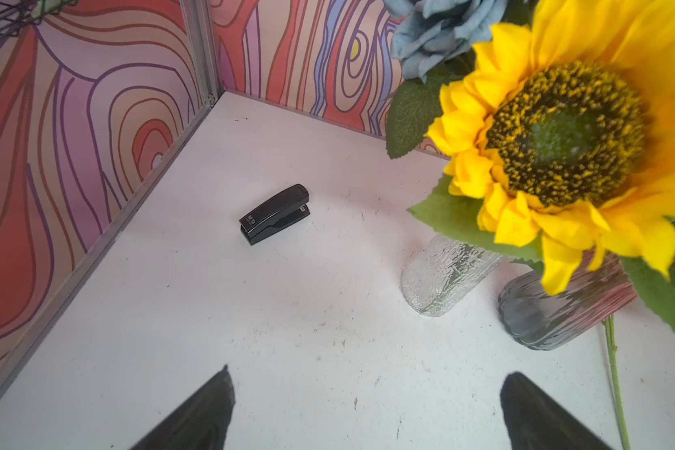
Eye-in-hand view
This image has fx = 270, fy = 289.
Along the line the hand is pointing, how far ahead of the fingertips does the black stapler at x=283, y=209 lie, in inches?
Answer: 11.5 in
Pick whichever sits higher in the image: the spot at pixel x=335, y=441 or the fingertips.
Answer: the fingertips
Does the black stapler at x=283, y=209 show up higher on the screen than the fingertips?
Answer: yes
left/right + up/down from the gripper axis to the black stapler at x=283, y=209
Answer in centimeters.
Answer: left 11.4 cm, down 5.9 cm
